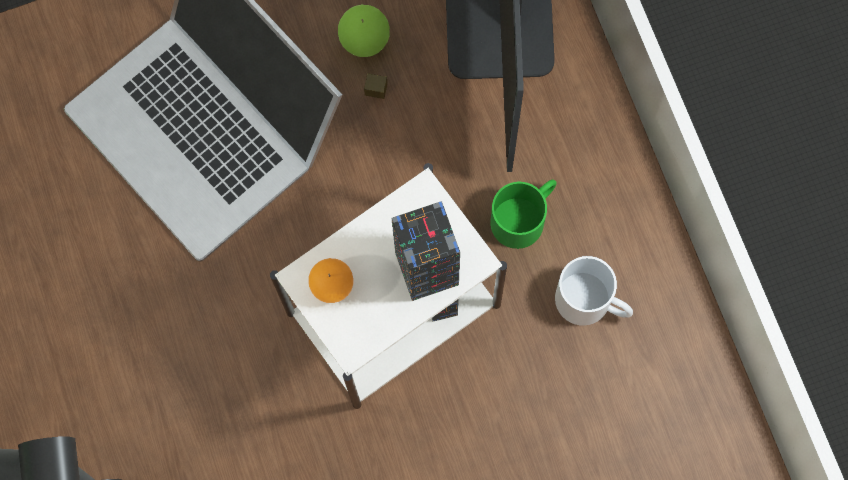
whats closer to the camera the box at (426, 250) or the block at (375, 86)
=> the box
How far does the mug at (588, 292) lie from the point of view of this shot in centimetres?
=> about 259 cm
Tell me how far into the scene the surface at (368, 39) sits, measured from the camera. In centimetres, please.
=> about 263 cm
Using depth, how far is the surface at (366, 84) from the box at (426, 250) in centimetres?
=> about 58 cm
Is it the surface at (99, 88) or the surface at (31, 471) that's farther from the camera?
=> the surface at (99, 88)
